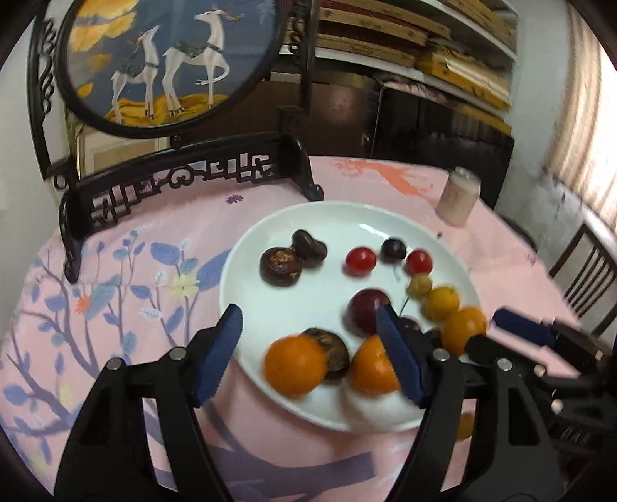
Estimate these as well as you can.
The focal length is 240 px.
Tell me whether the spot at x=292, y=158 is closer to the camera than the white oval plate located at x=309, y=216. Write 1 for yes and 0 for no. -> 0
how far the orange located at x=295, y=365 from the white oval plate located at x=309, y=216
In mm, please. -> 185 mm
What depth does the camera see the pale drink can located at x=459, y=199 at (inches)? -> 13.1 in
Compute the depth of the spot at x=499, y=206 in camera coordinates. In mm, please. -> 1166 mm
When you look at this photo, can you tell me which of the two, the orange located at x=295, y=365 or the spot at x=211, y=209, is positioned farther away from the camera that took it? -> the spot at x=211, y=209
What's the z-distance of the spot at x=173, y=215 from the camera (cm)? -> 29.3 cm
